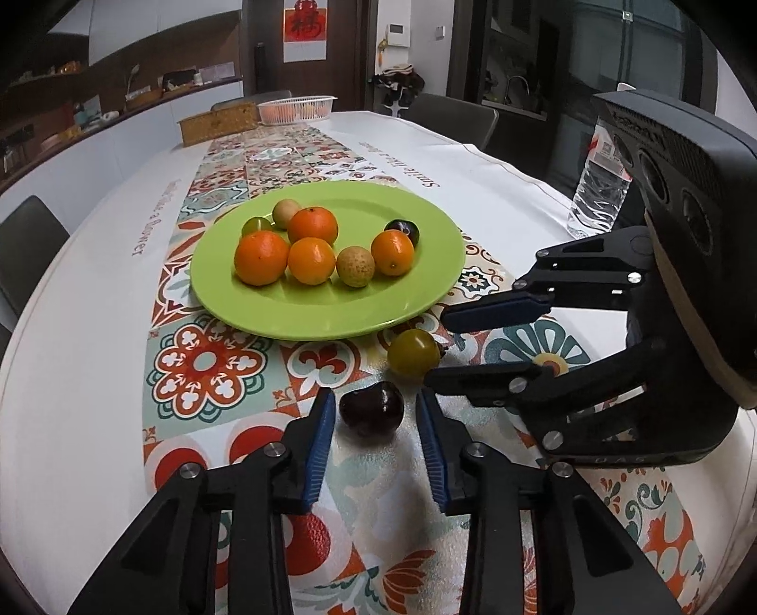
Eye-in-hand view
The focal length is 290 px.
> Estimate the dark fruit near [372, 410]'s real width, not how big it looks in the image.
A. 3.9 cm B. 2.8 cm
B
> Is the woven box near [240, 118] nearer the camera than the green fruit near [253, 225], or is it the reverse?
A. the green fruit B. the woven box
A
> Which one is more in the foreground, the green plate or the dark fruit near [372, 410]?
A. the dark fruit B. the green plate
A
